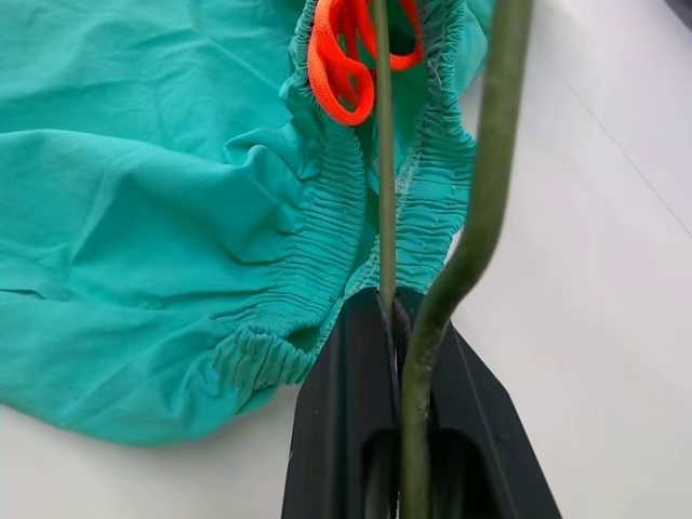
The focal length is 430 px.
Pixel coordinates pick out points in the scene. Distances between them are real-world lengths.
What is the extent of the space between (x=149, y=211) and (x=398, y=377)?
0.10m

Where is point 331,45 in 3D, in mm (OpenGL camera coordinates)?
(-2, 54, -108)

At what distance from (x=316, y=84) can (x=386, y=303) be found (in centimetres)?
6.0

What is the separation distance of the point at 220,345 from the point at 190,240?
35 millimetres

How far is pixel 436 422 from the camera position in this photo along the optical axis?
0.06m

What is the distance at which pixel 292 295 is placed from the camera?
0.404 ft

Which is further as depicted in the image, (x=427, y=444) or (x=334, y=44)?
(x=334, y=44)

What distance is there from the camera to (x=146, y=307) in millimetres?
122

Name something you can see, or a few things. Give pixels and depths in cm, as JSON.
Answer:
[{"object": "orange tag", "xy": [341, 55], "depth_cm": 10.8}]

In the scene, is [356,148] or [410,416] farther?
[356,148]

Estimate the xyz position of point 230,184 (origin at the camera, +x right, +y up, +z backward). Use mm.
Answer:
(-32, 21, -123)

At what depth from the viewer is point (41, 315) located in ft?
0.41

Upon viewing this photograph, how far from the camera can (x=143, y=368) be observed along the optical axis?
0.11 m

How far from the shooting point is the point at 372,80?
107 millimetres

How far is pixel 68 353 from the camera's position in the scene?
0.12 metres

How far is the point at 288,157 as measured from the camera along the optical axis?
0.436 ft

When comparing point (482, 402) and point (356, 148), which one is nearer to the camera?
point (482, 402)

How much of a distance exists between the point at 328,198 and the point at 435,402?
8.7cm
